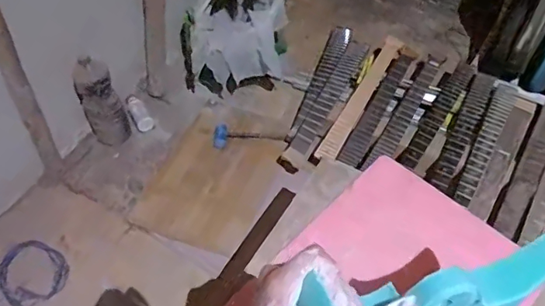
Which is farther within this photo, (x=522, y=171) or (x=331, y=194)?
(x=522, y=171)

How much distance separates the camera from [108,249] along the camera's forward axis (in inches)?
48.83

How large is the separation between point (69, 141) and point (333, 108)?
771mm

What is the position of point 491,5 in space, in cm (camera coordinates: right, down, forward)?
(77.6, -52.2, 172.0)

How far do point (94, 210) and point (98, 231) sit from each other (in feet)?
0.195

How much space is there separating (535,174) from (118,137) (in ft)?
3.875

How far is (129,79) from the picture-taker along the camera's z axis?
1.475 metres

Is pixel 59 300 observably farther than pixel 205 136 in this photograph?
No

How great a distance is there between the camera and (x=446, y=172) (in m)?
1.268

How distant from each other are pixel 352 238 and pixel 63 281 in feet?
2.539

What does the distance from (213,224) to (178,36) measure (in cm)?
65.0

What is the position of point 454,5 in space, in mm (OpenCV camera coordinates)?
(670, -544, 1783)

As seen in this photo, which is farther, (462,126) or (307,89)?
(307,89)

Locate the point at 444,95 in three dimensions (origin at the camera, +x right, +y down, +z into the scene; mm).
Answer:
(508, -171, 1431)

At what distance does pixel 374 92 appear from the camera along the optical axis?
4.715 ft

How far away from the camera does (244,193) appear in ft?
4.303

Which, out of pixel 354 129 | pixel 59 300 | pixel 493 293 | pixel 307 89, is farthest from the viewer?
pixel 307 89

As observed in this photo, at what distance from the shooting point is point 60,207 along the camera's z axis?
1294 millimetres

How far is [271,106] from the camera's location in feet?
4.888

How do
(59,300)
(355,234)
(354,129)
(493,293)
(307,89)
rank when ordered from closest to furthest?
(493,293) < (355,234) < (59,300) < (354,129) < (307,89)

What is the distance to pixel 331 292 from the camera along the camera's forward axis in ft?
1.287

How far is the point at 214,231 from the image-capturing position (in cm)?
125.3

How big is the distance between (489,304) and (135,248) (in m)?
0.977
